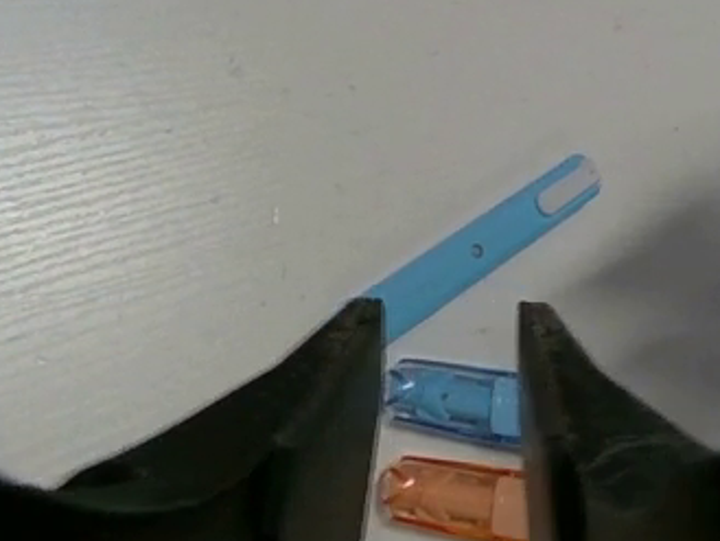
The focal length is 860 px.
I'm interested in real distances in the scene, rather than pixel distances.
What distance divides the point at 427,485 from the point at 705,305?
16.1 centimetres

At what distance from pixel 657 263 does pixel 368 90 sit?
144mm

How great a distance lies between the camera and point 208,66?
0.278 metres

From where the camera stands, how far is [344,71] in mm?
300

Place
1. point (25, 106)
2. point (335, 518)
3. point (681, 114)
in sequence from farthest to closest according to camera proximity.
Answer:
point (681, 114) → point (25, 106) → point (335, 518)

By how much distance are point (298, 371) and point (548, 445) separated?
0.121 feet

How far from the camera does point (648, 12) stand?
0.379 metres

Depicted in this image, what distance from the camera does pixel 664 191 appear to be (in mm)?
359

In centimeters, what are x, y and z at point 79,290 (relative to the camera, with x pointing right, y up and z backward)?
(-7.6, -0.5, -24.9)

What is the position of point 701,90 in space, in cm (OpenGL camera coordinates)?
(16.1, 8.5, -38.4)

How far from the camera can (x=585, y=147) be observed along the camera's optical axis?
34.4 cm

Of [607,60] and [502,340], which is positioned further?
[607,60]

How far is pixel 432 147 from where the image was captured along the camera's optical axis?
1.017ft

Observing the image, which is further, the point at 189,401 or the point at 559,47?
the point at 559,47

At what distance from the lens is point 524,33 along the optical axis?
34.0 centimetres

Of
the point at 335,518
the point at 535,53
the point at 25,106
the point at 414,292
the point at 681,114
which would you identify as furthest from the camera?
the point at 681,114

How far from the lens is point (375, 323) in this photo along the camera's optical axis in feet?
0.449

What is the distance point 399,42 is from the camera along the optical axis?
312 millimetres

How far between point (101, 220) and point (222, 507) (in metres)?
0.203

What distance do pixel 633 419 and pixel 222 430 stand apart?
0.043m

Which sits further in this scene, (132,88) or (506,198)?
(506,198)

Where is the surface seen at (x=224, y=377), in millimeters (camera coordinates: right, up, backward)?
(-39, -31, -262)

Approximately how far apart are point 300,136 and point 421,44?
0.065 m
